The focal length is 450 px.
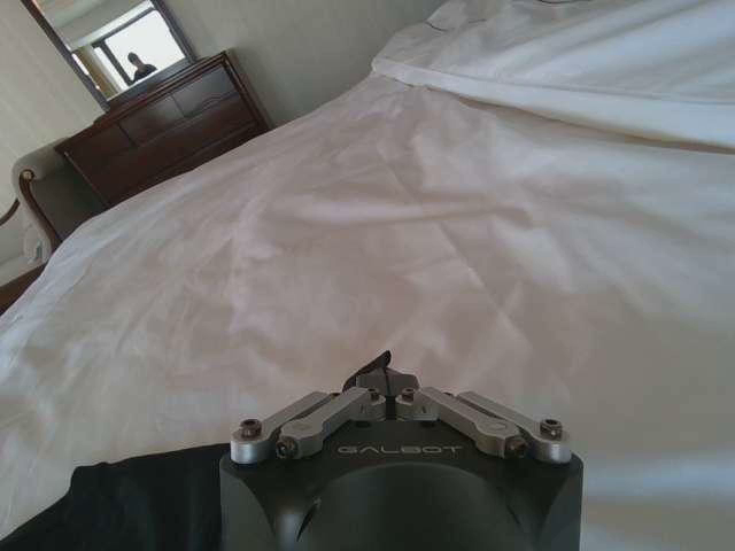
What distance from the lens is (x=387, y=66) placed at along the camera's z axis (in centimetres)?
121.6

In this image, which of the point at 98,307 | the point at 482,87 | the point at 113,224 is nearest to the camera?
the point at 482,87

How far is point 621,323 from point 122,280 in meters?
0.77

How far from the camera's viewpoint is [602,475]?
0.20 meters

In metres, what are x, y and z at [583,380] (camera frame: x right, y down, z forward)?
(0.125, 0.057, 0.251)

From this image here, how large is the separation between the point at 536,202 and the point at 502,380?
0.20 metres

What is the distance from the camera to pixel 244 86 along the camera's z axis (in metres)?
2.67

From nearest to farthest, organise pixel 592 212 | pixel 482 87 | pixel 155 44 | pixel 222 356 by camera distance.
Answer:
pixel 592 212, pixel 222 356, pixel 482 87, pixel 155 44

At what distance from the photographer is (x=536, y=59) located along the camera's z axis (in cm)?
53.4

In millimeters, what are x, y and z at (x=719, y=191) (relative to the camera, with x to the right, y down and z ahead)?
(242, -60, 302)

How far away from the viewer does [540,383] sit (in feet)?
0.86

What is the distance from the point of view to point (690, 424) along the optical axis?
8.01 inches

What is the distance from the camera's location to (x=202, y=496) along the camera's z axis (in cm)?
31.7

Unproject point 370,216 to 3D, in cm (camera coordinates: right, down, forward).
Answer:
(1.0, -7.8, 55.4)

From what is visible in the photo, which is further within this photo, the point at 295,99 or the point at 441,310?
the point at 295,99

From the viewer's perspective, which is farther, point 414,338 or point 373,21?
point 373,21

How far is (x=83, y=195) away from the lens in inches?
117.34

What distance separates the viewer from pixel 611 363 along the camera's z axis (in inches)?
10.07

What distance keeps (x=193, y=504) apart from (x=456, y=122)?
561mm

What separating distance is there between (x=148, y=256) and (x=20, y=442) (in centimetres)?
40.6

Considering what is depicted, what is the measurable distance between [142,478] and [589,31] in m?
0.61

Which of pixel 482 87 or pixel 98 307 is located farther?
pixel 98 307

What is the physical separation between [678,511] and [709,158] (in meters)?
0.26
